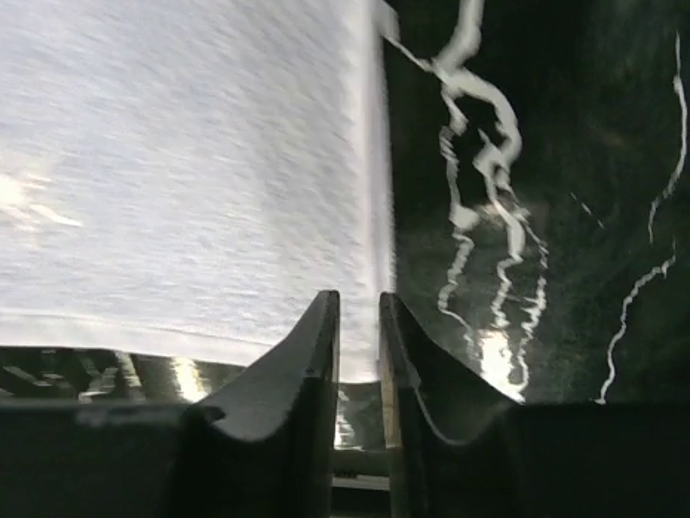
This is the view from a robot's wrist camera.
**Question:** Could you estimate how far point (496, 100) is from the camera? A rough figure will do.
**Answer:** 144 mm.

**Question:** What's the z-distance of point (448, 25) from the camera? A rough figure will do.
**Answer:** 136 mm.

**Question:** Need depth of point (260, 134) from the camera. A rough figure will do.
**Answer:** 161 mm.

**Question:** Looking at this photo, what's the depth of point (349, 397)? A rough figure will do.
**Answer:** 212 mm.

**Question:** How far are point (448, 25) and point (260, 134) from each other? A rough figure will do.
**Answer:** 59 mm.

